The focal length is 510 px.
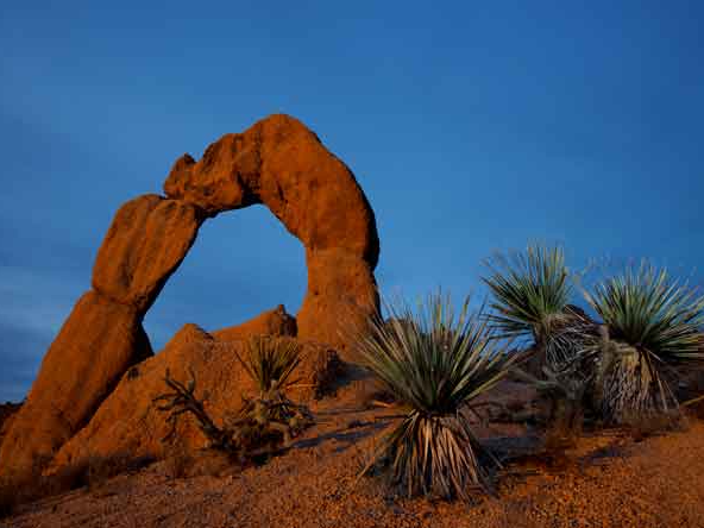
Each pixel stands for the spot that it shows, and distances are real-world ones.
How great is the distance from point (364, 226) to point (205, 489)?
10434 millimetres

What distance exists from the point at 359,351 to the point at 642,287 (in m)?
4.61

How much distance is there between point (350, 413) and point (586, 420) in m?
4.11

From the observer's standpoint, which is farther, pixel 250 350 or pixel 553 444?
pixel 250 350

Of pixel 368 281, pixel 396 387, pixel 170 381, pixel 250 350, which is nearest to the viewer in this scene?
pixel 396 387

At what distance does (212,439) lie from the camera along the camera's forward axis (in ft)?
22.8

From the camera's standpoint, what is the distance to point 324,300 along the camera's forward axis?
14498mm

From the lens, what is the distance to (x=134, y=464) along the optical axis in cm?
873

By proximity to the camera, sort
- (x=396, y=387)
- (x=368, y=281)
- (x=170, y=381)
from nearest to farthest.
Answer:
(x=396, y=387) → (x=170, y=381) → (x=368, y=281)

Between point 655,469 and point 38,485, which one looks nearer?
point 655,469

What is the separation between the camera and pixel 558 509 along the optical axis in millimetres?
4600

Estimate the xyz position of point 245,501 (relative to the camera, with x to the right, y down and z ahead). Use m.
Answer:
(-1.14, 2.54, 5.44)

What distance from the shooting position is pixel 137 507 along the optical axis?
5.91 m

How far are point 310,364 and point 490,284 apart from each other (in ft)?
14.3

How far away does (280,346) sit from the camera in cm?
820

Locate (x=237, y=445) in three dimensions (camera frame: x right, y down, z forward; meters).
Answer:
(-1.61, 2.54, 7.14)

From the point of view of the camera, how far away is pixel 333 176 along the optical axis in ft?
51.6

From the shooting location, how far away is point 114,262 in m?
16.4

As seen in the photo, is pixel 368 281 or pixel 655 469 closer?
pixel 655 469

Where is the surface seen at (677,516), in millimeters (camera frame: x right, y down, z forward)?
(2971, 2308, 4530)

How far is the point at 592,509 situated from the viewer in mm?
4610

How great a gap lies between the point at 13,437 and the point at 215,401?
7.79m

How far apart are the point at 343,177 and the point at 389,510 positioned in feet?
40.1
